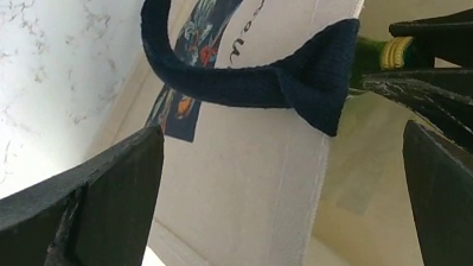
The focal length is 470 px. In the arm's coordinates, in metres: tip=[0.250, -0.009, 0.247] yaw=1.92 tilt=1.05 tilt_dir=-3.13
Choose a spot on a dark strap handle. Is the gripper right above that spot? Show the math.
Dark strap handle: pixel (307, 82)
Going straight down, the gripper lands at: (281, 133)
Offset right in the picture ≈ 0.000 m
Offset up in the picture ≈ 0.016 m
Picture right, in the arm's axes = (cos(yaw), sin(yaw)) = (cos(1.92), sin(1.92)) = (-0.342, 0.940)
Picture up, in the arm's axes = (-sin(yaw), cos(yaw)) = (-0.940, -0.342)
Move = offset right × picture right + offset up × picture up = 0.000 × (-0.342, 0.940) + 0.016 × (-0.940, -0.342) = (-0.015, -0.005) m
Goal = tip + move = (0.250, -0.009) + (-0.015, -0.005) = (0.235, -0.014) m
Length of the move = √((-0.015)² + (-0.005)²) = 0.016 m
Lined up (within 0.02 m)? 0.016 < 0.02, so yes
